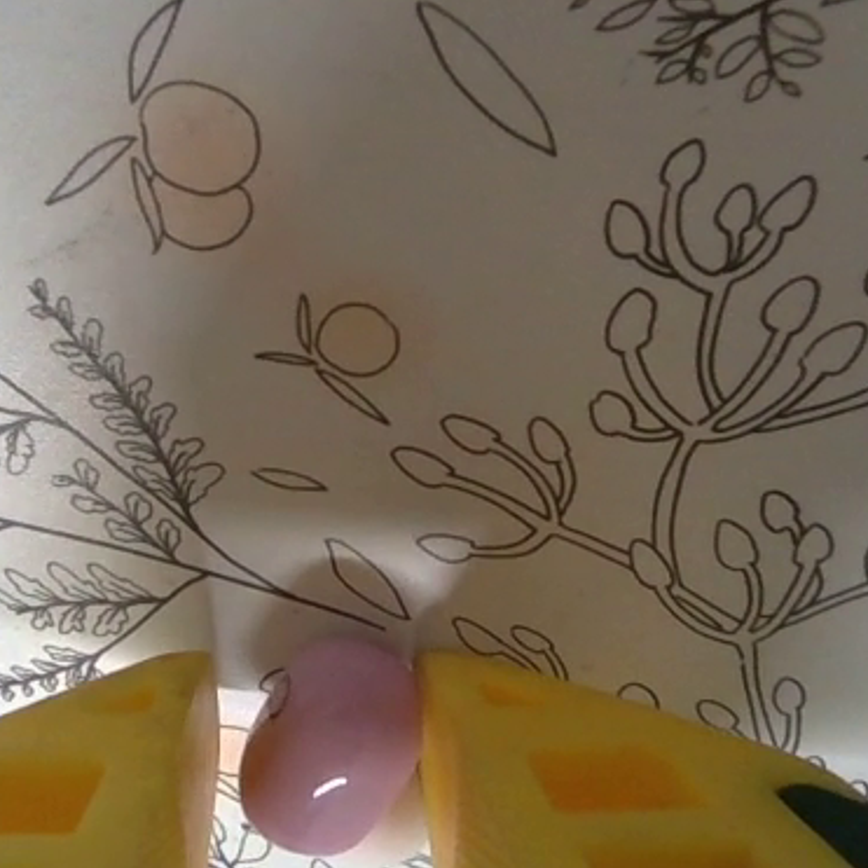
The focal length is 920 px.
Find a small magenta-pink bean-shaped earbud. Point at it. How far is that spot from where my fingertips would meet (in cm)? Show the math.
Where the fingertips would meet: pixel (320, 691), depth ~ 9.3 cm
Small magenta-pink bean-shaped earbud: pixel (335, 740), depth ~ 8.5 cm
Ahead = object depth - fingertip depth = 8.5 - 9.3 = -0.8 cm
Right of the fingertips ~ 0.1 cm
Down from the fingertips ~ 0.2 cm
Distance = sqrt(ahead**2 + right**2 + down**2) = sqrt((-0.8)**2 + 0.1**2 + 0.2**2) = 0.8 cm
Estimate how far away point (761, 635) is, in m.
0.08
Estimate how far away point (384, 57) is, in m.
0.06
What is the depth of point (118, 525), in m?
0.09
